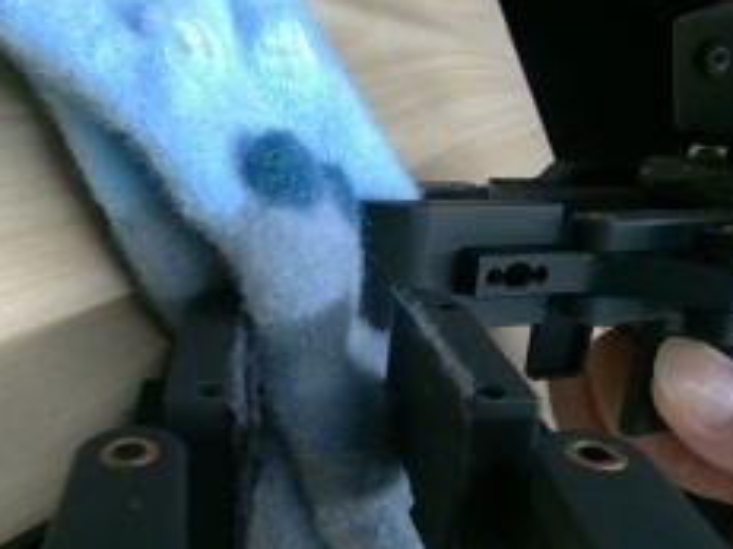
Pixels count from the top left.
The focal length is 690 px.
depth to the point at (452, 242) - 121 mm.
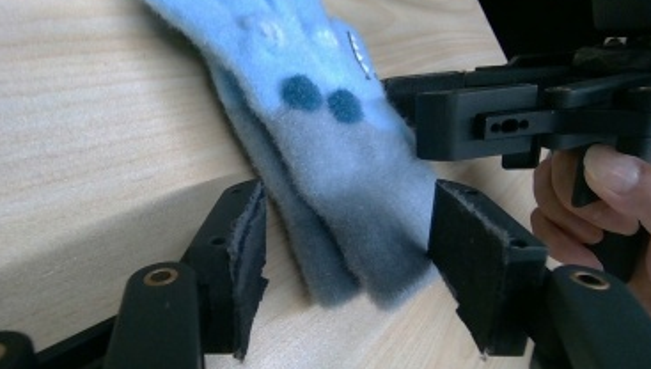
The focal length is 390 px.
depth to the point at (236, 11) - 112 mm.
